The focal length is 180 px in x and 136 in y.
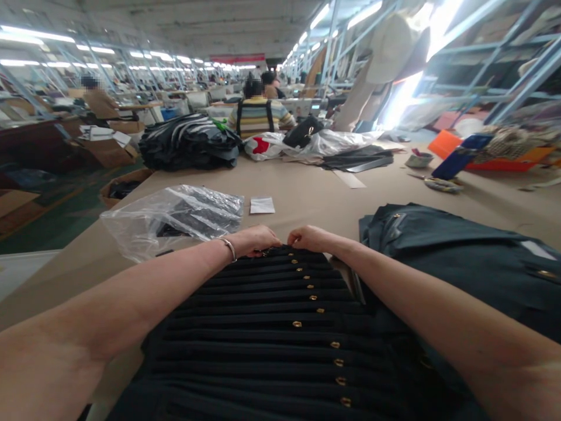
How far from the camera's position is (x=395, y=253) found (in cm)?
37.1

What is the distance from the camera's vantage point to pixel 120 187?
39.88 inches

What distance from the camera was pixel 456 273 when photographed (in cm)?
33.7

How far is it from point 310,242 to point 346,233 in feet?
0.64

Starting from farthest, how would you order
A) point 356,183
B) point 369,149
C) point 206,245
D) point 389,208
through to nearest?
point 369,149 > point 356,183 > point 389,208 > point 206,245

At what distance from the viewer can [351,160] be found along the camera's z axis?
885 millimetres

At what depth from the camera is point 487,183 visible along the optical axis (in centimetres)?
77.4

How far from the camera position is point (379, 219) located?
0.50 metres

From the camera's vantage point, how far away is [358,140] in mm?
945

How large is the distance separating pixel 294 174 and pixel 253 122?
0.99 m

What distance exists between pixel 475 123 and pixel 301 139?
685 mm

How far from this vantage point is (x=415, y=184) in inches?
29.26

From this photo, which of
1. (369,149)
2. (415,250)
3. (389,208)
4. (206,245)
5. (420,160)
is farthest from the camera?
(369,149)

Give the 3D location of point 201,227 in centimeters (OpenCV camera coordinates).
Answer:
(-16.3, 4.7, 35.8)

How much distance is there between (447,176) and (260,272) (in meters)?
0.86

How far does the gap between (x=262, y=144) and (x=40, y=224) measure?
265.0 cm

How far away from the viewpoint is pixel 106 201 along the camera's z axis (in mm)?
873

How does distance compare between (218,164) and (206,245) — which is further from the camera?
(218,164)

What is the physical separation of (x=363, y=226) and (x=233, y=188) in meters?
0.46

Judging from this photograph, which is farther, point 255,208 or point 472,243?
point 255,208

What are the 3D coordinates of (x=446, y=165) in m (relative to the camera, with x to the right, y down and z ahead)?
(0.612, -0.224, 0.766)

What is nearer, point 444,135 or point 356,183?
point 356,183

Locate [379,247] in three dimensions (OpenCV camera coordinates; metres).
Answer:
(0.202, 0.104, 0.405)
